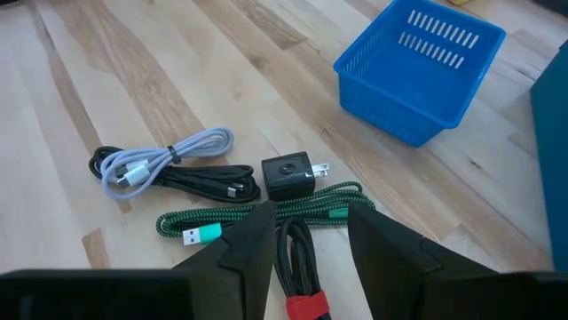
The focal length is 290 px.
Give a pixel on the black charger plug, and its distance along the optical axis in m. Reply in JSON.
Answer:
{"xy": [286, 174], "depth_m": 0.231}

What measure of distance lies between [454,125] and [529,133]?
0.452 feet

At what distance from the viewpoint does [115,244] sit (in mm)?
231

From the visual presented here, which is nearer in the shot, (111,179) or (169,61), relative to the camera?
(111,179)

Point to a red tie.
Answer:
(307, 307)

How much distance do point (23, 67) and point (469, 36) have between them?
0.497m

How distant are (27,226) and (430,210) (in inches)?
13.39

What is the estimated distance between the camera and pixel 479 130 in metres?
0.295

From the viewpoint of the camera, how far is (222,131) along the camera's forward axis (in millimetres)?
266

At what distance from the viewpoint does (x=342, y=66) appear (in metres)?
0.261

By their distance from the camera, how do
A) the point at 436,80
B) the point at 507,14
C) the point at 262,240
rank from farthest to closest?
the point at 507,14, the point at 436,80, the point at 262,240

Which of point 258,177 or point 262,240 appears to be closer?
point 262,240

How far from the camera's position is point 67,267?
0.726 ft

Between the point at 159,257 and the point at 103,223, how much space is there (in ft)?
0.194

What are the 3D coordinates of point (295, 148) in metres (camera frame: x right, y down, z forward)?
(0.010, -0.013, 0.280)

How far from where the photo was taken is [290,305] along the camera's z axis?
0.187 meters

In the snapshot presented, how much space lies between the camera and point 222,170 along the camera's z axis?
24.7 cm

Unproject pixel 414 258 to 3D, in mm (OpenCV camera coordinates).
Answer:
(29, 21, 64)

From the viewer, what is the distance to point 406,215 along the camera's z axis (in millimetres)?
247

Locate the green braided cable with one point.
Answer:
(337,197)
